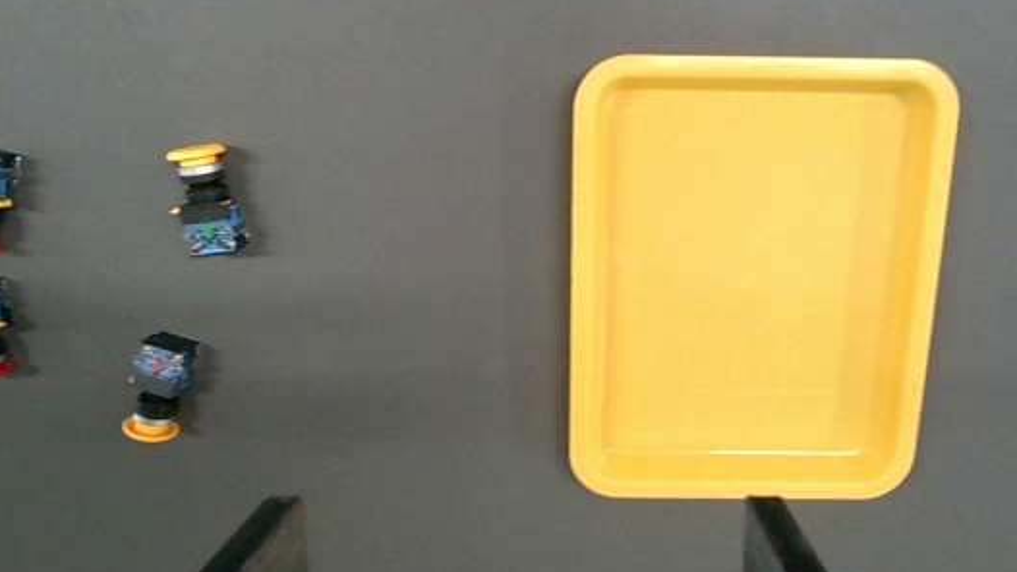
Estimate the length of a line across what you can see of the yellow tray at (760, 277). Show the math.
Real span ≈ 26.8 cm
Edge pixels: (569, 275), (938, 281)
Apparent span = √((938 − 569)² + (281 − 275)²) = 369 px
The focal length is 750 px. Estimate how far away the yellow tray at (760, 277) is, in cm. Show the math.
Depth = focal length × real span ÷ apparent span = 750 × 26.8 ÷ 369 = 54.5 cm
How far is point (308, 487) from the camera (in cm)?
61.6
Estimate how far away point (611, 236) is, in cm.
56.0
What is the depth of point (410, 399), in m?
0.596
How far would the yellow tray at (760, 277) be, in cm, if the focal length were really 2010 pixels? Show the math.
Depth = focal length × real span ÷ apparent span = 2010 × 26.8 ÷ 369 = 146.0 cm
